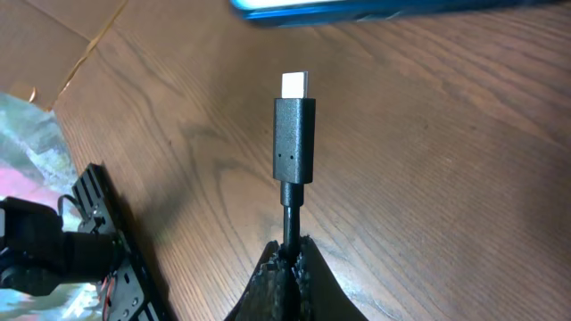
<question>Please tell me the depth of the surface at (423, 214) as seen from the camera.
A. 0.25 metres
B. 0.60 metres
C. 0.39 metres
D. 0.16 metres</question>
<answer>A.</answer>
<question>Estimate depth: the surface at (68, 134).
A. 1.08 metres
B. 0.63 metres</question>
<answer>B.</answer>
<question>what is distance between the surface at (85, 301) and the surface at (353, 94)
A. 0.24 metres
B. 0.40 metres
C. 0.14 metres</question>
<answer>B.</answer>
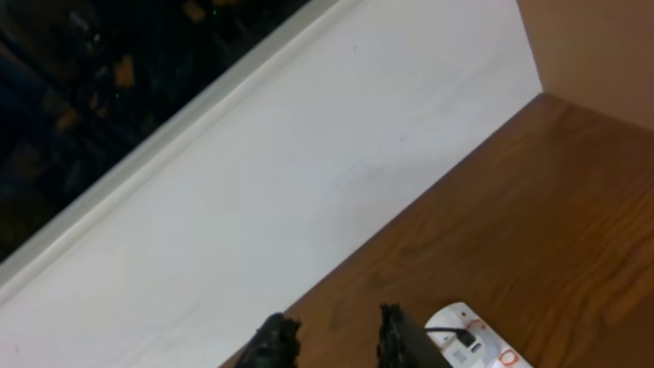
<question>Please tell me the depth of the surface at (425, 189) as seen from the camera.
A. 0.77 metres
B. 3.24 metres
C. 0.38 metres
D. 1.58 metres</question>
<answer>A.</answer>
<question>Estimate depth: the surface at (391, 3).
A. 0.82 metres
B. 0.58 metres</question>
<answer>B.</answer>
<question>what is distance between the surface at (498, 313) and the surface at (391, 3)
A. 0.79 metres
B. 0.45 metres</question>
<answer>B.</answer>
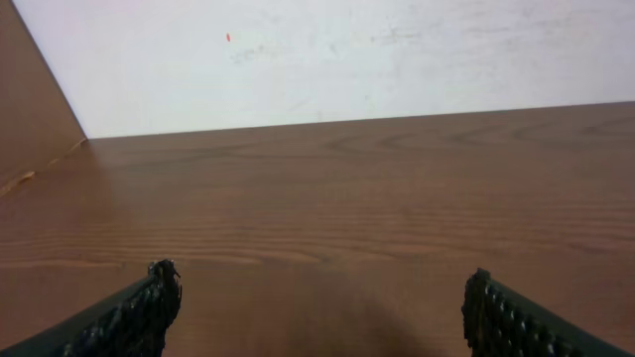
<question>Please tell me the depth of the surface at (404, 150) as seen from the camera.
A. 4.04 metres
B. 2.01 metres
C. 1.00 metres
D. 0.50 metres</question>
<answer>D.</answer>
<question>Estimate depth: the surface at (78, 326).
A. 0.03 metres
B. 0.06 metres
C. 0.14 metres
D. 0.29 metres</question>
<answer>B.</answer>
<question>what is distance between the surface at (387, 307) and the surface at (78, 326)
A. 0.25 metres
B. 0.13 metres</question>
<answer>A.</answer>
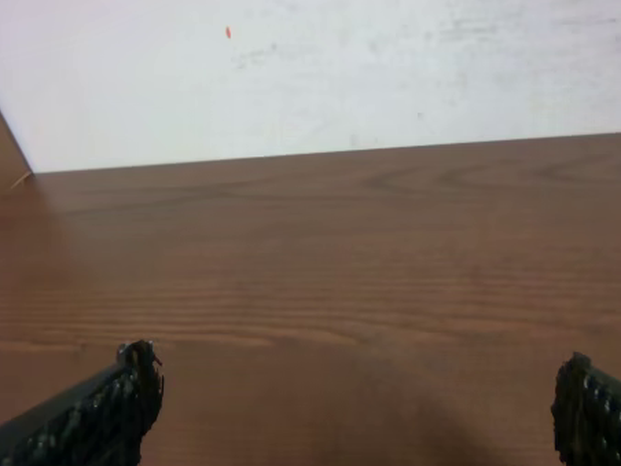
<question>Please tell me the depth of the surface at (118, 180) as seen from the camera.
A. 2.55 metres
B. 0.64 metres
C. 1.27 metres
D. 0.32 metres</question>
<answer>B.</answer>
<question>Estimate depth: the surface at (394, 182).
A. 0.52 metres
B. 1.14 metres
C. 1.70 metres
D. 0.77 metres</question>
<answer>A.</answer>
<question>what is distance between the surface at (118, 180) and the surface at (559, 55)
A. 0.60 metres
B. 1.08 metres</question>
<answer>A.</answer>
